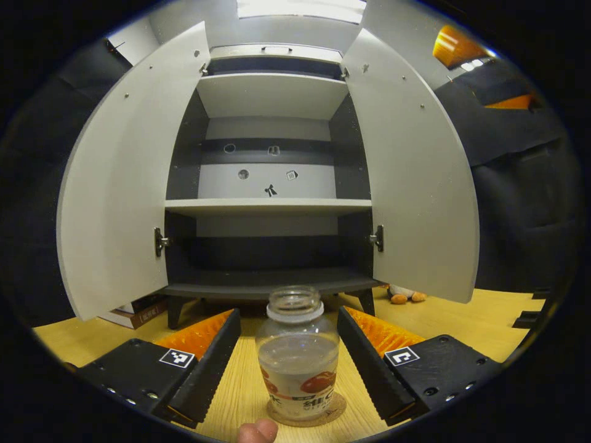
Distance of the surface at (x=306, y=119) relative to the surface at (x=183, y=183)? Around 20.7 in, point to point.
How far away from the viewer does the surface at (x=168, y=155) sit? About 12.8 in from the camera.
Depth ordering question: the surface at (x=412, y=274) in front of the surface at (x=306, y=119) relative to the camera? yes
For this image, determine the depth of the surface at (x=142, y=127). About 8.3 in from the camera.
